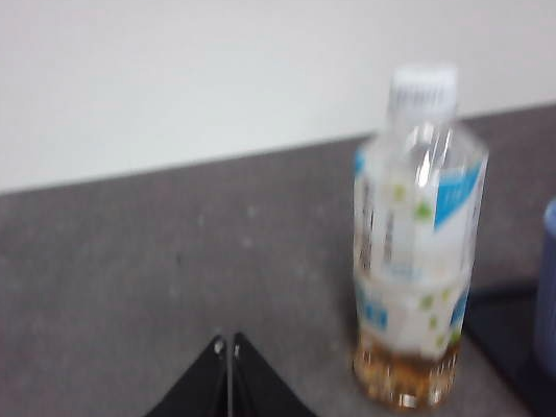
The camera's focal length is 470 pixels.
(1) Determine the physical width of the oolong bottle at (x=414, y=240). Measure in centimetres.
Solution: Looks like 6.1 cm.
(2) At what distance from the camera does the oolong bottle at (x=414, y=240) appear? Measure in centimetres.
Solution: Looks like 22.9 cm.
